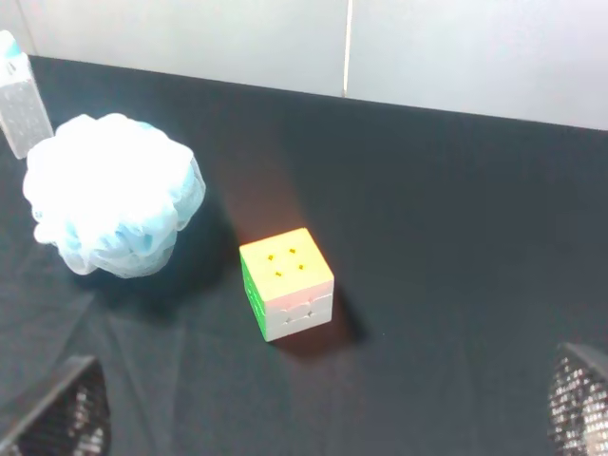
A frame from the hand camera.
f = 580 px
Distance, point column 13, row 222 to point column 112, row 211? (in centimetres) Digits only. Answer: 16.2
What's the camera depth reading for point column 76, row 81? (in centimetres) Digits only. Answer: 70.7
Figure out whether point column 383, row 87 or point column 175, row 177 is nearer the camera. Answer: point column 175, row 177
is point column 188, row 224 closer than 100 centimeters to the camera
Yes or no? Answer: Yes.
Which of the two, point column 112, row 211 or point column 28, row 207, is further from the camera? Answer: point column 28, row 207
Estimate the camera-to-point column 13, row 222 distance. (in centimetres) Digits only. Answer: 53.7
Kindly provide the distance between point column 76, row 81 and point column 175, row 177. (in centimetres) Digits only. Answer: 33.1
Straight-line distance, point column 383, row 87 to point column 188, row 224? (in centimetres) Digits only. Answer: 29.5
